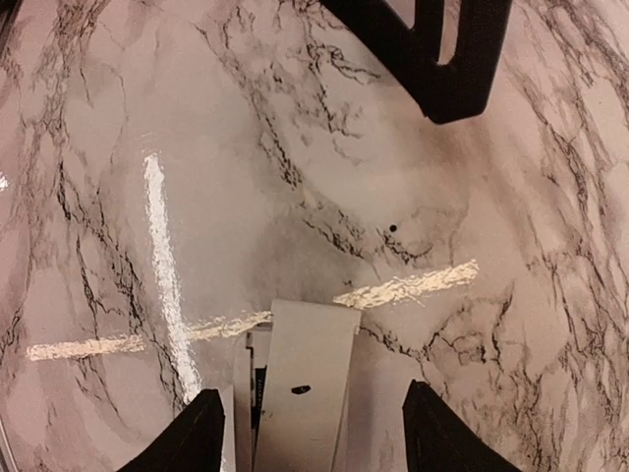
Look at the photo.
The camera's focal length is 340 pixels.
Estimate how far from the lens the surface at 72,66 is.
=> 5.5 in
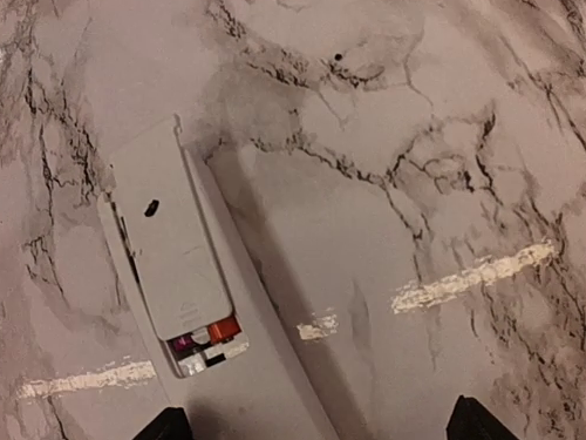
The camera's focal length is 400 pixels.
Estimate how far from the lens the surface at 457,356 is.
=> 4.3 in
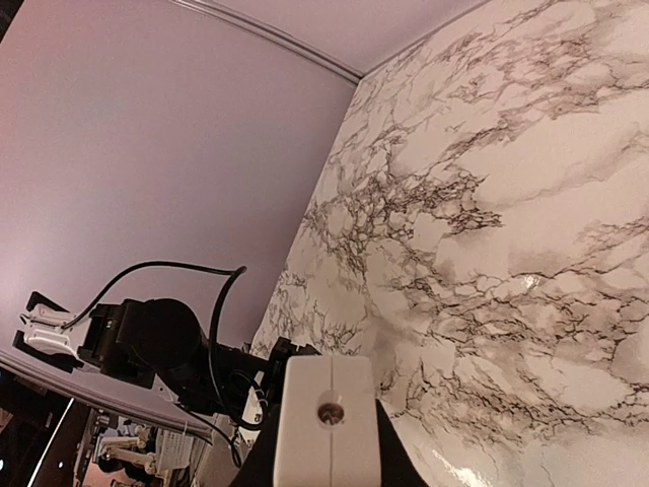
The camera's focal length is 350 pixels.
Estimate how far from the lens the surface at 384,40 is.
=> 24.8 in
